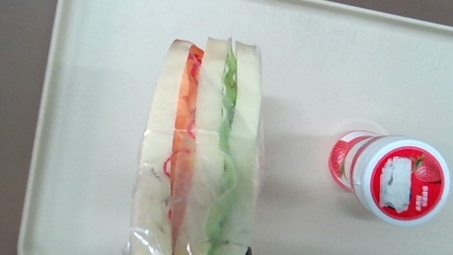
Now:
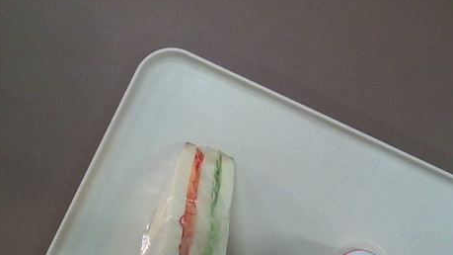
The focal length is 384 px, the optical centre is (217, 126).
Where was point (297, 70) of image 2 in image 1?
out of view
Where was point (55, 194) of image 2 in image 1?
[15, 154]
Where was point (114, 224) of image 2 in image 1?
[87, 169]
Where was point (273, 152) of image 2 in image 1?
hidden
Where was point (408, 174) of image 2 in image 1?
[391, 37]
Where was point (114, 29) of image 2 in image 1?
out of view
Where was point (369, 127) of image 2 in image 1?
out of view
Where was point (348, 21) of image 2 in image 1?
out of view
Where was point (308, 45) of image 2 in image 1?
out of view
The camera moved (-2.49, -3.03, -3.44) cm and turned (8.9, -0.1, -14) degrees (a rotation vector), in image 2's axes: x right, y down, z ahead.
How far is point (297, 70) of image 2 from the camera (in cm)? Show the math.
In image 1: out of view, so can't triangulate
Estimated depth: about 34.5 cm
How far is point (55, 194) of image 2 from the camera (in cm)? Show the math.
In image 1: (15, 154)
Lens distortion: small
Corrected for the turn = (15, 154) rotated by (-8.9, 0.1, 14) degrees = (5, 164)
Parallax in x = 5 - 55 = -50 px
Pixels from centre = 5 - 217 = -212 px
Depth = (focal length * move right - pixels from centre * move ahead) / parallax = (384 * (-2.49) - (-212) * (-3.44)) / (-50) = (-956.16 - 729.28) / (-50) = -1685.44 / (-50) = 33.7 cm
